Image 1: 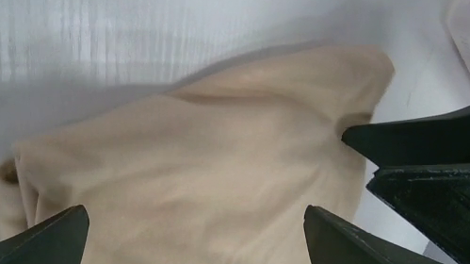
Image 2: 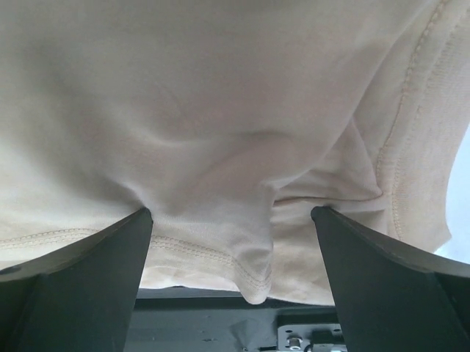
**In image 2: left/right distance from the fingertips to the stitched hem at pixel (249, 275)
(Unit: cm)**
Looks like 1.0 centimeters right.

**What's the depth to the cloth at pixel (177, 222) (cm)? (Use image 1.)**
Approximately 20.5 centimeters.

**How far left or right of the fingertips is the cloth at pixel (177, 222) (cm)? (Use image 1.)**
Around 1.0 centimeters left.

